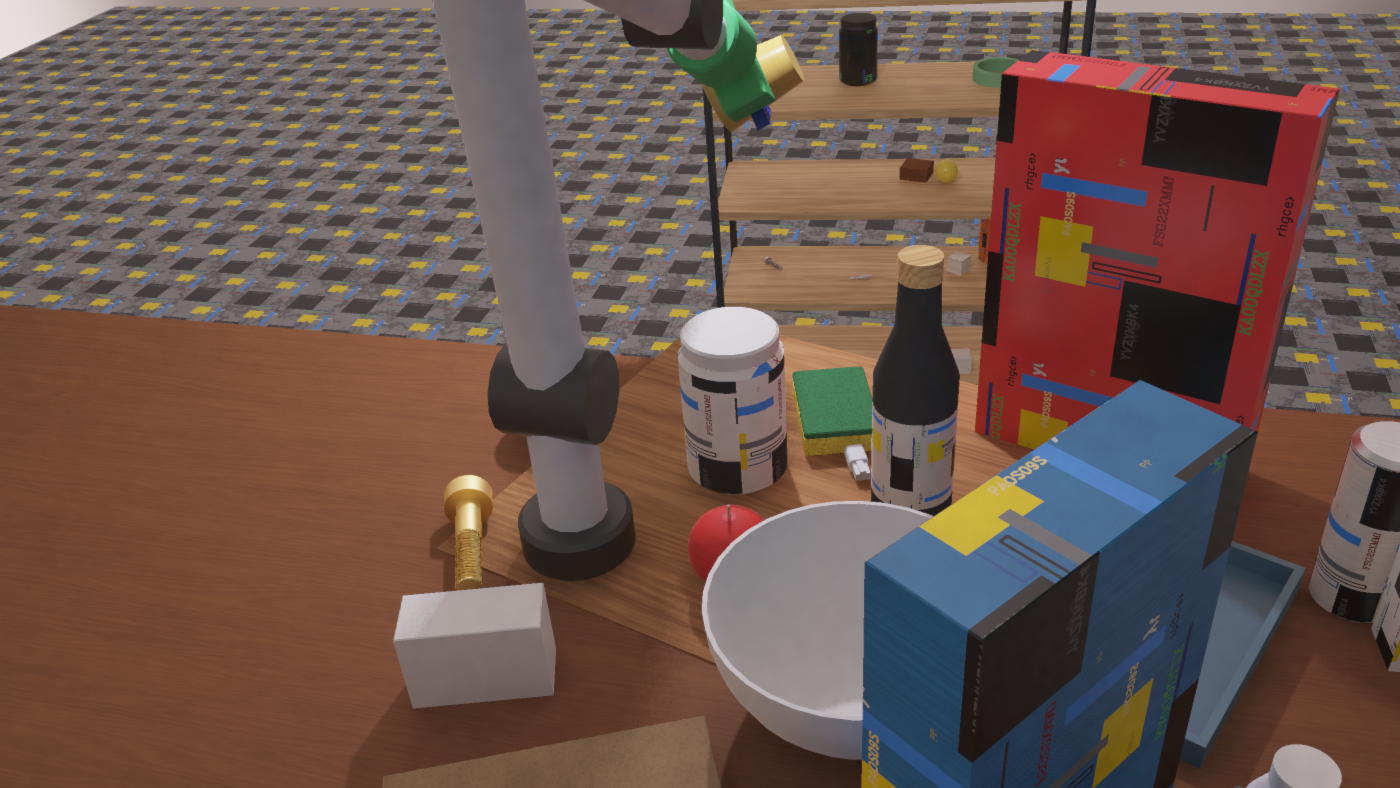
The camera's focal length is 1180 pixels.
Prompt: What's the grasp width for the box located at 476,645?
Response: Around 3.9 inches

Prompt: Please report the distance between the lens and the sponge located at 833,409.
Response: Around 39.3 inches

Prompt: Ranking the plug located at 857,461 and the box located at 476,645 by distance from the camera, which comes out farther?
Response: The plug

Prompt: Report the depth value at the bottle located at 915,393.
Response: Around 31.6 inches

